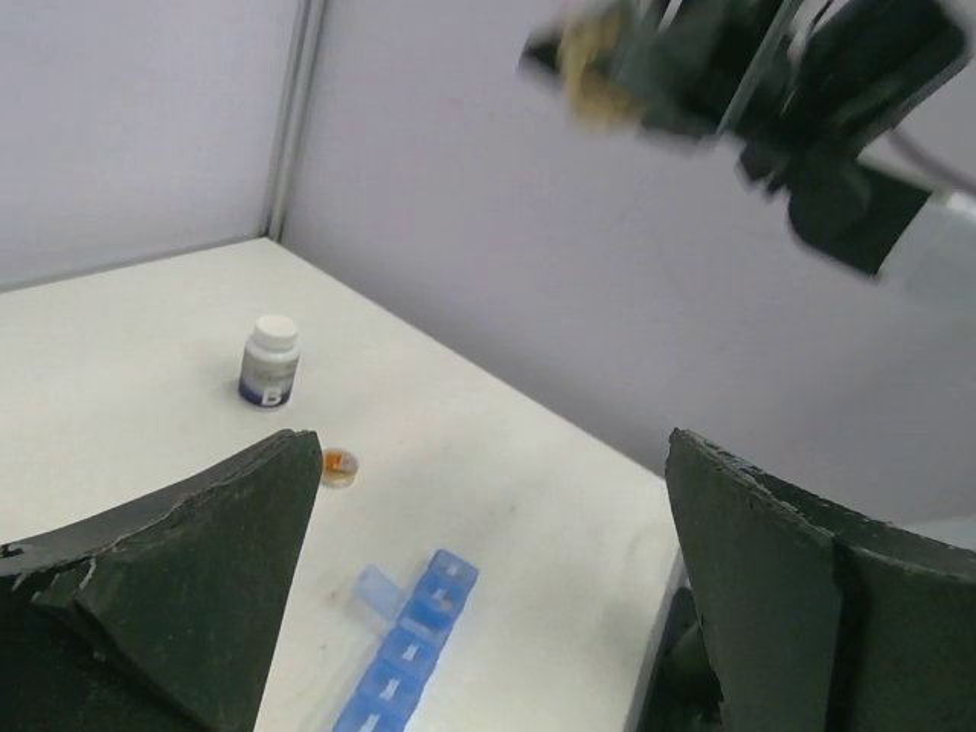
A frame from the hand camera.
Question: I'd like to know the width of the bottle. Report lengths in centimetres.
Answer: about 4.8 centimetres

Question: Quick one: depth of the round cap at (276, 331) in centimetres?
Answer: about 55.3 centimetres

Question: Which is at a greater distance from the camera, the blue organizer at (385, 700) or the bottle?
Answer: the bottle

